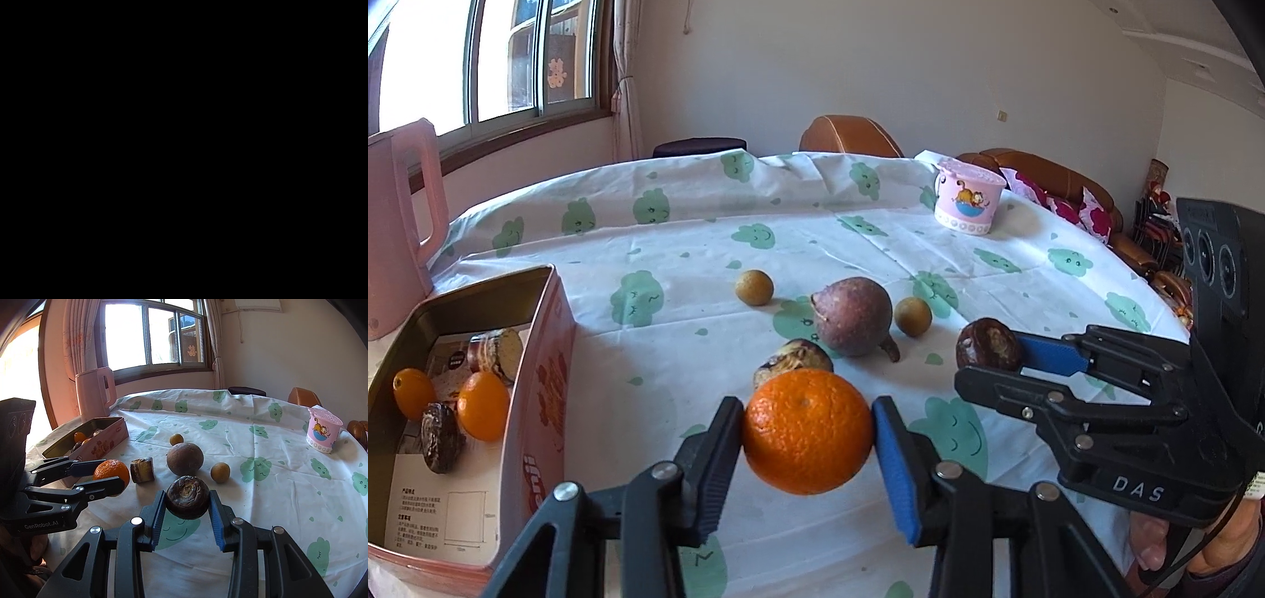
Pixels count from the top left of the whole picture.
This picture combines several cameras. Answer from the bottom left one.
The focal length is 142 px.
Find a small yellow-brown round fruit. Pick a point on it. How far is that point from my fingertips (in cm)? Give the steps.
Where the fingertips would meet: pixel (186, 496), depth: about 12.9 cm
Small yellow-brown round fruit: pixel (220, 473), depth: about 17.3 cm
Ahead = object depth - fingertip depth = 17.3 - 12.9 = 4.4 cm
Right of the fingertips: about 4.2 cm
Down from the fingertips: about -1.7 cm
Straight-line distance = sqrt(ahead^2 + right^2 + down^2) = sqrt(4.4^2 + 4.2^2 + (-1.7)^2) = 6.3 cm
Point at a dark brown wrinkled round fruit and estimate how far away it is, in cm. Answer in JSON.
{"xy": [187, 499], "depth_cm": 10.5}
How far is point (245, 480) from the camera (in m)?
0.177
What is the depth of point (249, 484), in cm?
17.1
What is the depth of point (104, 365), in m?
0.918
